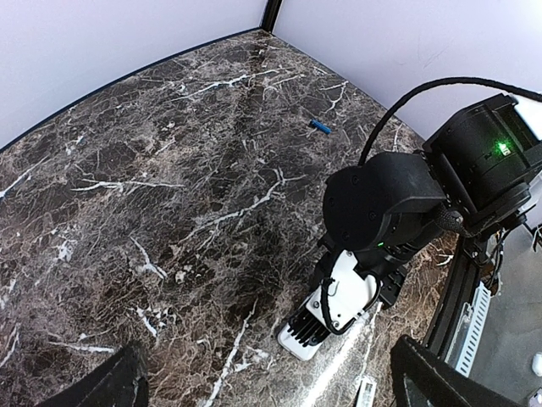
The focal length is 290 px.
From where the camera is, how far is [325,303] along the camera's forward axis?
0.224m

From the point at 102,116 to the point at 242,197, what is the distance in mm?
288

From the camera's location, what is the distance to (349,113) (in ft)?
1.964

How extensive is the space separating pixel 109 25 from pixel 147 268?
43.7 cm

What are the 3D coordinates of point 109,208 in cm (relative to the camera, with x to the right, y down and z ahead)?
(-21.0, 0.4, 35.9)

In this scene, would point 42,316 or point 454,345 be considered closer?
point 42,316

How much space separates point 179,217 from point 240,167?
127 mm

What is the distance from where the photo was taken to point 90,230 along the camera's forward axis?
0.336 metres

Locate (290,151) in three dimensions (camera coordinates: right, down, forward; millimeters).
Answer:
(45, -91, 490)

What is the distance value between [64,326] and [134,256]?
12.7 cm

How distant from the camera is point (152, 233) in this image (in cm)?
35.8

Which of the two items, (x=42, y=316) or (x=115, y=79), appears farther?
(x=115, y=79)

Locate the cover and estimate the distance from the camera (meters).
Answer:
[366, 392], 0.305 meters

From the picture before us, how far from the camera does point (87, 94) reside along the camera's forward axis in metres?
0.469

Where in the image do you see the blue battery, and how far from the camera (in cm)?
(320, 127), 54.2 cm

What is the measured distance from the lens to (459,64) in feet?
1.715

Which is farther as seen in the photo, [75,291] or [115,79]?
[115,79]

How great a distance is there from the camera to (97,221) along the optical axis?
0.345m

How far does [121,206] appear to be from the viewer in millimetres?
365
